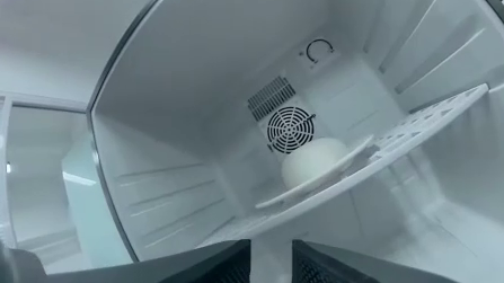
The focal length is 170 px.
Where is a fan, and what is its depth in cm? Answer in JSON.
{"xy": [291, 133], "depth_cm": 27.8}
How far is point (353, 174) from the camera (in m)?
0.108
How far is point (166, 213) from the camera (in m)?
0.205
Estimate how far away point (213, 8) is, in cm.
15.2
